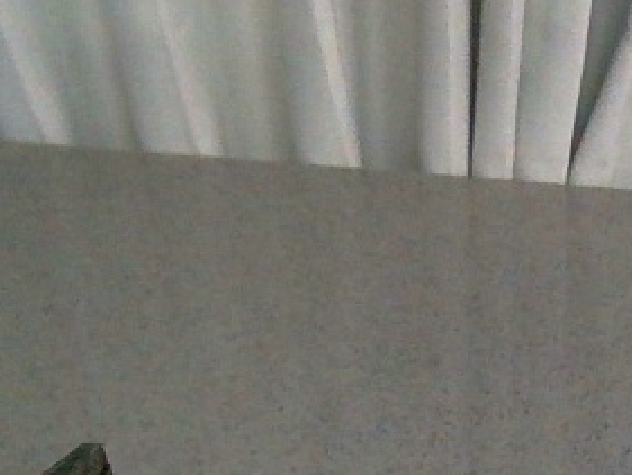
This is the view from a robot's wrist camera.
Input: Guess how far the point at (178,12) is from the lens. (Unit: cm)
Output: ~69.3 cm.
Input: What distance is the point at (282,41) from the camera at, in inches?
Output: ~26.9 in.
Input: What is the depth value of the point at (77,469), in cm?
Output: ~9.3 cm.
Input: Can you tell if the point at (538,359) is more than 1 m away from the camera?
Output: No.
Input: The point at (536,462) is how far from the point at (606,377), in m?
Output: ~0.077 m.
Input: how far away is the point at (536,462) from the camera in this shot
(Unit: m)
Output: ~0.422 m.
